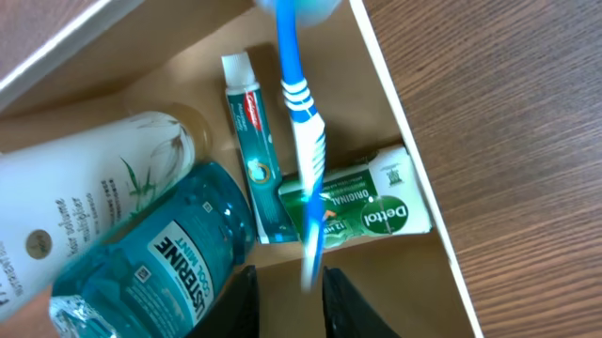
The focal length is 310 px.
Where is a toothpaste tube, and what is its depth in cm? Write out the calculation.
Location: (277, 231)
Edge pixels: (231, 56), (279, 241)
Apparent size = sqrt((279 - 231)^2 + (241 - 56)^2) = 191 px
True size ≈ 13.3 cm
Distance = focal length * true size / apparent size = 310 * 13.3 / 191 = 21.6 cm
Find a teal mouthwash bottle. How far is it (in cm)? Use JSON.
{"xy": [138, 290], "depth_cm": 13.3}
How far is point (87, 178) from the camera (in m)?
0.13
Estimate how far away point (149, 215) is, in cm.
16.7
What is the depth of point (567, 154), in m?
0.18
